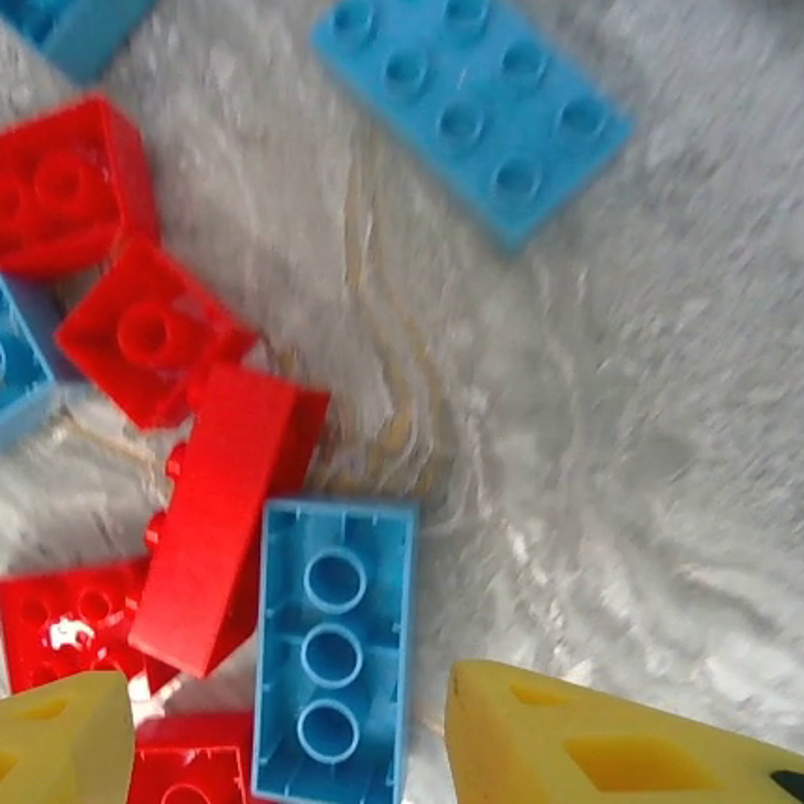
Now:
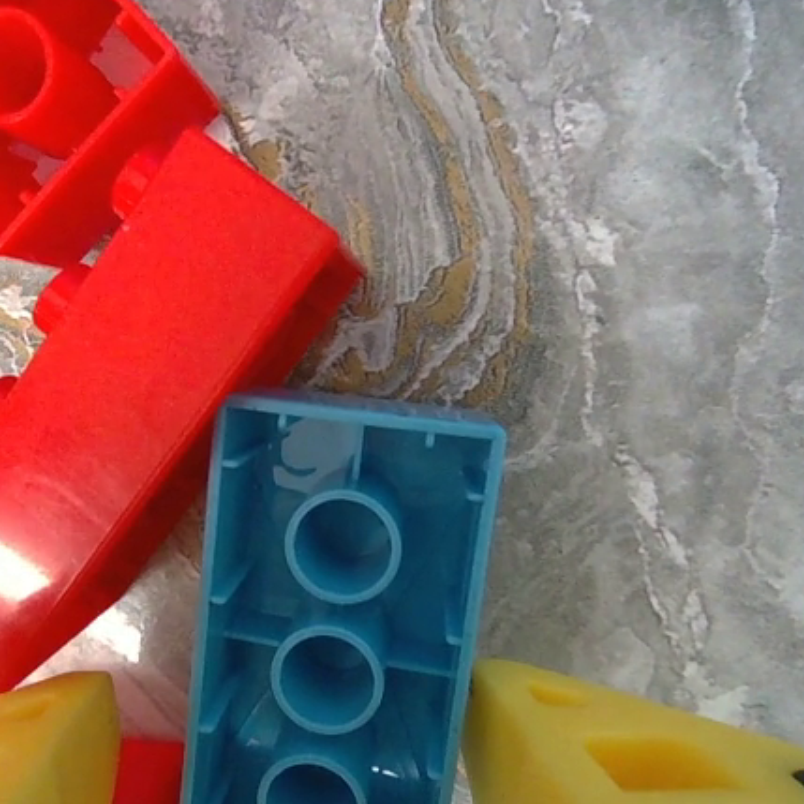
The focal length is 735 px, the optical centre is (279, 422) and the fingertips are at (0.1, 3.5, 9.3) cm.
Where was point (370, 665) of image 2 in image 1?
[354, 646]
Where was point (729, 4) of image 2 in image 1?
[534, 266]
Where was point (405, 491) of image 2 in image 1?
[369, 548]
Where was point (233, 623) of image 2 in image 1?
[279, 629]
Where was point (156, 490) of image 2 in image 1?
[243, 559]
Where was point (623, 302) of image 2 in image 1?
[494, 432]
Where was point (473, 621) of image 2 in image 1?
[405, 617]
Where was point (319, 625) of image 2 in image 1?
[325, 624]
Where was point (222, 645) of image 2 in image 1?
[273, 641]
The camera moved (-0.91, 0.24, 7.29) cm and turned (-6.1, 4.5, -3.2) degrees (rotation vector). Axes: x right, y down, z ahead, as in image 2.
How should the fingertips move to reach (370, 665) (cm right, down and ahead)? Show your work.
In image 1: (354, 646)
Lens distortion: small
Without the rotation = (354, 646) rotated by (6.1, -4.5, 3.2) degrees = (285, 564)
Shift in y = 564 − 665 = -101 px
Pixels from centre = 564 − 422 = 142 px
Depth = (focal length × move down − pixels from centre × move ahead) ÷ shift = (735 × 0.24 − 142 × 7.29) ÷ (-101) = (176.4 − 1035.18) ÷ (-101) = -858.78 ÷ (-101) = 8.5 cm
Right of the camera = (x − centre x) × depth ÷ focal length = (370 − 279) × 8.5 ÷ 735 = 1.1 cm
Down from the camera = (y − centre y) × depth ÷ focal length = (665 − 422) × 8.5 ÷ 735 = 2.8 cm
From the fingertips = (right, down, depth) − fingertips = (1.1, 2.8, 8.5) − (0.1, 3.5, 9.3) = (1.0, -0.7, -0.8) cm
Is that point where the fingertips would close? yes
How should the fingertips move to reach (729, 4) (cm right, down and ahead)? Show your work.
In image 1: (534, 266)
Lens distortion: small
Without the rotation = (534, 266) rotated by (6.1, -4.5, 3.2) degrees = (487, 200)
Shift in x = 487 − 729 = -242 px
Pixels from centre = 487 − 279 = 208 px
Depth = (focal length × move right − pixels from centre × move ahead) ÷ shift = (735 × (-0.91) − 208 × 7.29) ÷ (-242) = (-668.85 − 1516.32) ÷ (-242) = -2185.17 ÷ (-242) = 9.0 cm
Right of the camera = (x − centre x) × depth ÷ focal length = (729 − 279) × 9.0 ÷ 735 = 5.5 cm
Down from the camera = (y − centre y) × depth ÷ focal length = (4 − 422) × 9.0 ÷ 735 = -5.1 cm
From the fingertips = (right, down, depth) − fingertips = (5.5, -5.1, 9.0) − (0.1, 3.5, 9.3) = (5.4, -8.6, -0.3) cm
Is that point where the fingertips would close? no
